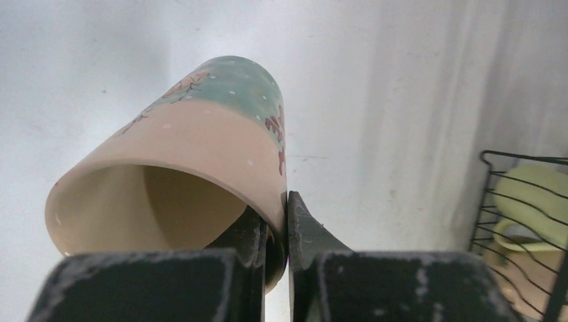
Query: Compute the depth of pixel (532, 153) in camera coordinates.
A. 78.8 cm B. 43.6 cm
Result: B
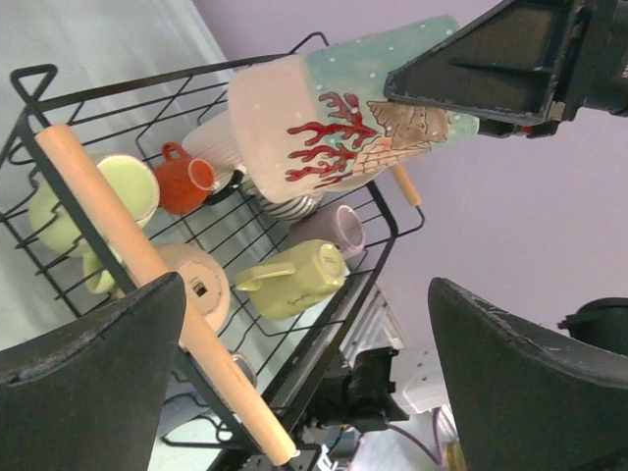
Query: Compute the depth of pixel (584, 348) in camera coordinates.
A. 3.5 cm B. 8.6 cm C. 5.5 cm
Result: B
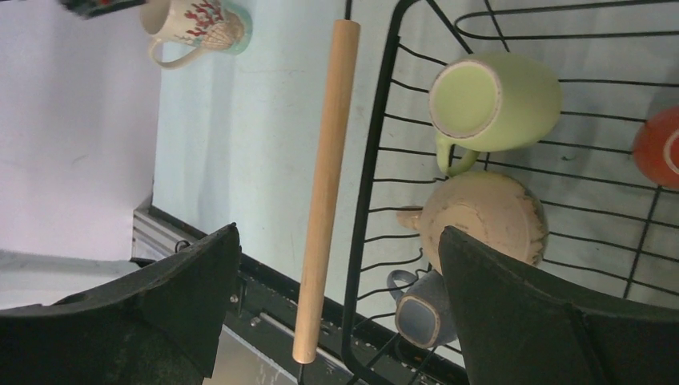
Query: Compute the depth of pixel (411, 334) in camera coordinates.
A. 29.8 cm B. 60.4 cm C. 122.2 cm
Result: A
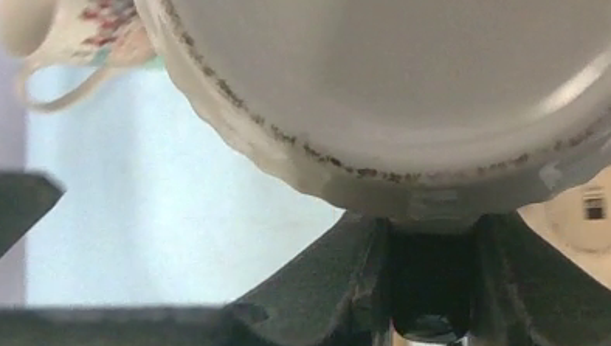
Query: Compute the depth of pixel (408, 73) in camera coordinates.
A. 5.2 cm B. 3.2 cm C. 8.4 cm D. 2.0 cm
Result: C
